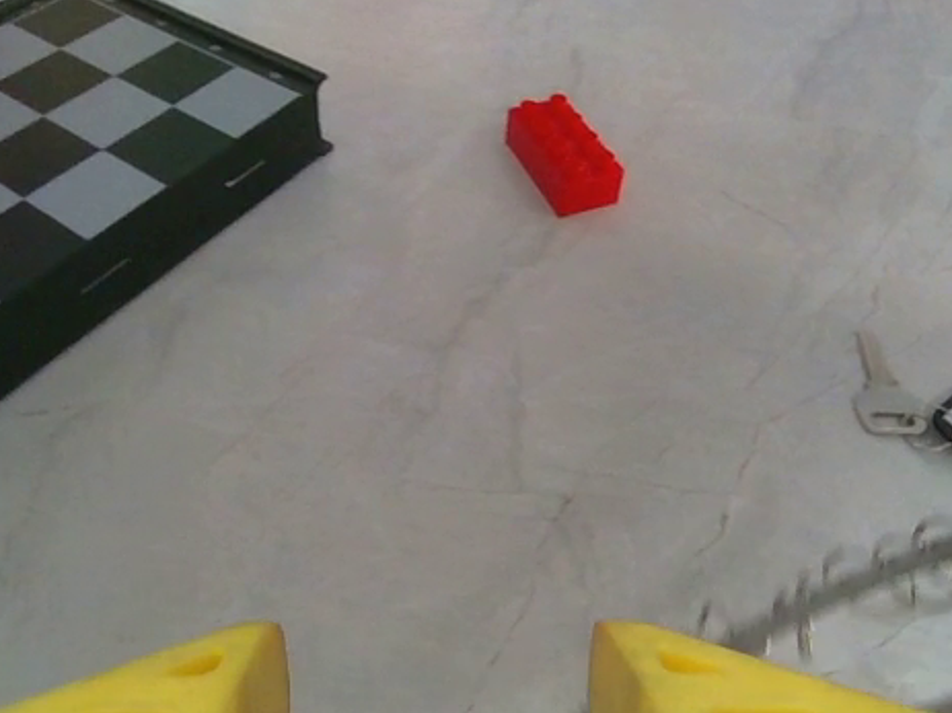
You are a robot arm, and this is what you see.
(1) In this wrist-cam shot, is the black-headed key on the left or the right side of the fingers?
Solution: right
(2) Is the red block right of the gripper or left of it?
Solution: right
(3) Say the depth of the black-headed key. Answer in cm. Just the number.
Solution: 29.8
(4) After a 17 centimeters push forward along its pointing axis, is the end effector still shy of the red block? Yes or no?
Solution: Yes
